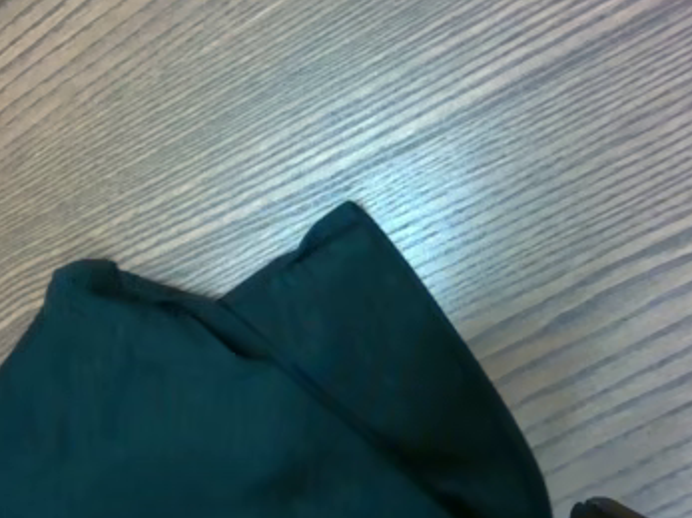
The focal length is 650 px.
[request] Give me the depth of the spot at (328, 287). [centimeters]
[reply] 28.7
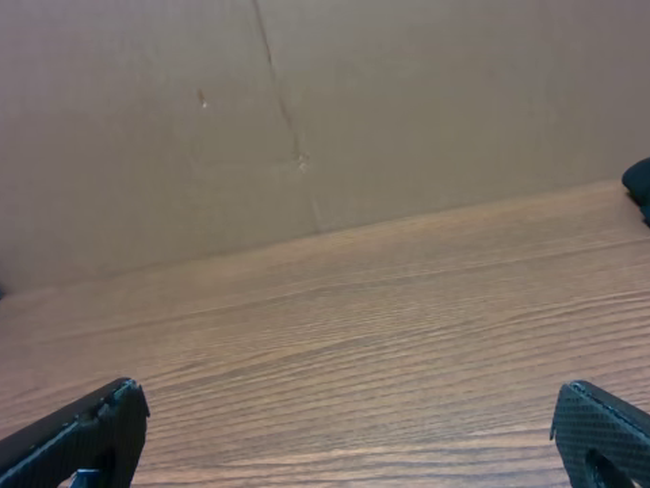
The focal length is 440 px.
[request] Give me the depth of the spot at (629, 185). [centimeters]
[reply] 51.7
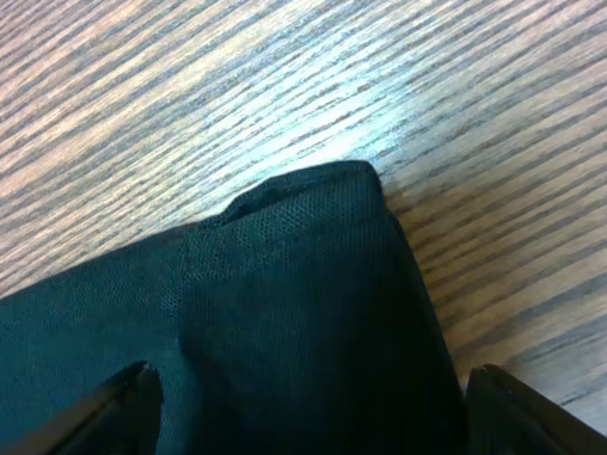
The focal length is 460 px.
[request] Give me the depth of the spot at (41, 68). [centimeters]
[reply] 12.6
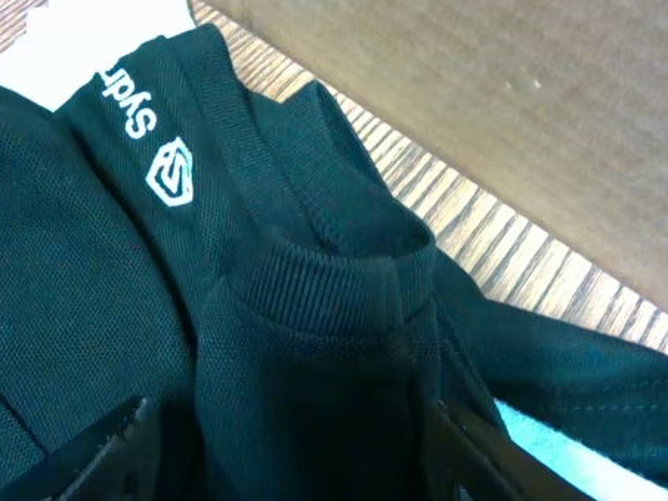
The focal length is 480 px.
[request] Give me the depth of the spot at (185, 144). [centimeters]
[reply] 12.5
